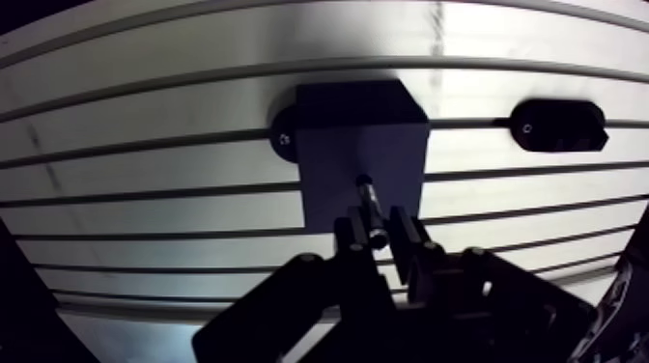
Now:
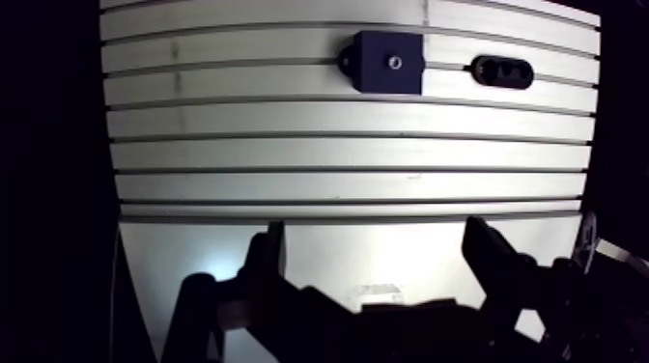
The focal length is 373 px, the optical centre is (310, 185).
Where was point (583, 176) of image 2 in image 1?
[630, 231]
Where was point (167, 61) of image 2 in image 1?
[28, 151]
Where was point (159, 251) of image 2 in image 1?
[107, 336]
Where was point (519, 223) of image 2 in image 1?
hidden
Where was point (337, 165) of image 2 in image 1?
hidden
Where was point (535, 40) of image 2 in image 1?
[618, 68]
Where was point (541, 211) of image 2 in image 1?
[569, 276]
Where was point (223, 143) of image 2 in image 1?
[134, 245]
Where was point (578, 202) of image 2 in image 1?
[617, 257]
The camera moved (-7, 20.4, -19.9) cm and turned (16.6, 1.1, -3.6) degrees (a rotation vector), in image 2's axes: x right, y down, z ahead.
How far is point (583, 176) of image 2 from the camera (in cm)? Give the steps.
Match in image 1: (630, 231)
Lens distortion: too large to triangulate
Depth ~ 52.3 cm
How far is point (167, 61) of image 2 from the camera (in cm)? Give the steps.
Match in image 1: (28, 151)
Lens distortion: too large to triangulate
Depth ~ 47.0 cm
